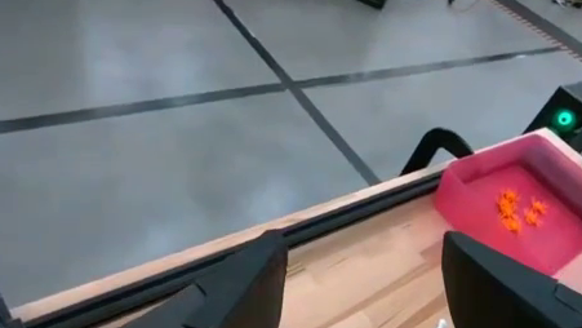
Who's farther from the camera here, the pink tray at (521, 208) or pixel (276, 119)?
Pixel (276, 119)

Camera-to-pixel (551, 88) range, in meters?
Roughly 3.21 metres

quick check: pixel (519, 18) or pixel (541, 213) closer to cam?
Pixel (541, 213)

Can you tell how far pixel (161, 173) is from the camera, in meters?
Roughly 1.66 metres

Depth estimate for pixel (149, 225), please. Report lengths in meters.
Roughly 1.47 metres

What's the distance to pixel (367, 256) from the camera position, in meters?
Roughly 0.49 metres

